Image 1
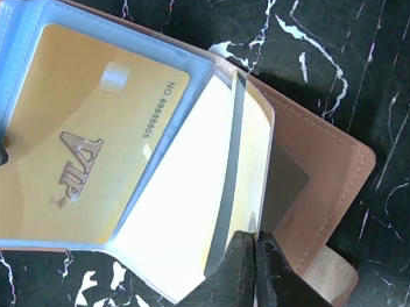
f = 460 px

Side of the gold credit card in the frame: left.
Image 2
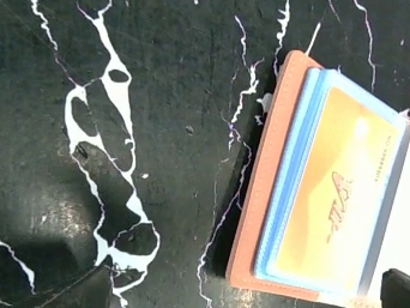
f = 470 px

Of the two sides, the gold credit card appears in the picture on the right.
